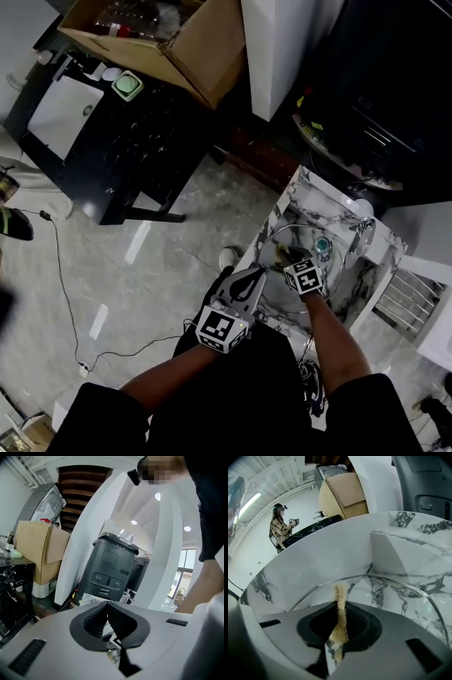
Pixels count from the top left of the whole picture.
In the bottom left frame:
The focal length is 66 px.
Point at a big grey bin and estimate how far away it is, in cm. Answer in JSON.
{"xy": [110, 570], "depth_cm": 70.2}
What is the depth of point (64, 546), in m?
0.528
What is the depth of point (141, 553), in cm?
546.8
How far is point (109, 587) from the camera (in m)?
0.727
